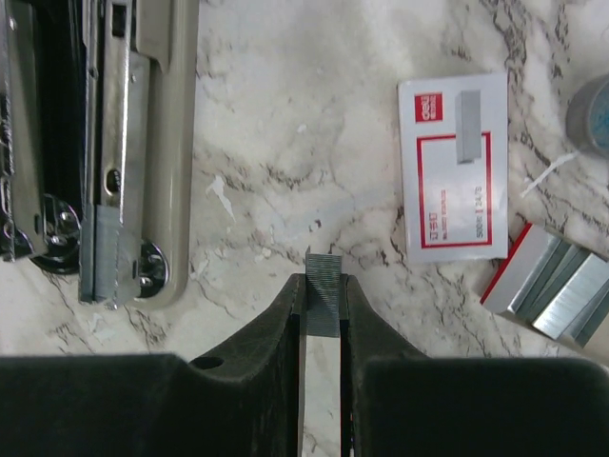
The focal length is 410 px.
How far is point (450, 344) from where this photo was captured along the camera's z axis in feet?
0.574

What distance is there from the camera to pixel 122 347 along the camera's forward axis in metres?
0.208

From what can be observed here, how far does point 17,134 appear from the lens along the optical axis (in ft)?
0.529

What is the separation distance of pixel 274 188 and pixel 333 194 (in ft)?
0.082

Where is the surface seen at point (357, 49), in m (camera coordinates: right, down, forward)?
(0.021, -0.069, 0.158)

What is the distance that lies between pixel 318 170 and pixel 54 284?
5.48 inches

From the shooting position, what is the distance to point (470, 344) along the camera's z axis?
0.173 meters

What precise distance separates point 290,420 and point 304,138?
0.114 meters

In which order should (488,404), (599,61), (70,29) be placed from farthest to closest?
(70,29) → (599,61) → (488,404)

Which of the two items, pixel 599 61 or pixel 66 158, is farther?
pixel 66 158

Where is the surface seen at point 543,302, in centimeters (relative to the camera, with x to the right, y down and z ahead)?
(9.4, 2.9, 15.4)

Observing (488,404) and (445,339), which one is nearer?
(488,404)

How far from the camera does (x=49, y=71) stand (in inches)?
6.53

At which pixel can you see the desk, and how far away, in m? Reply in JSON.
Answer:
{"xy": [287, 114], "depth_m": 0.168}

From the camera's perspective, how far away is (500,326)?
0.555 feet

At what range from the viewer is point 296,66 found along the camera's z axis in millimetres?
164

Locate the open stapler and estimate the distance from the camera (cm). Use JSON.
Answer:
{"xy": [131, 143], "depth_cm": 15.7}

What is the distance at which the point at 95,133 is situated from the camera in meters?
0.156

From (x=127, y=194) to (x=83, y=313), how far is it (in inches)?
3.27
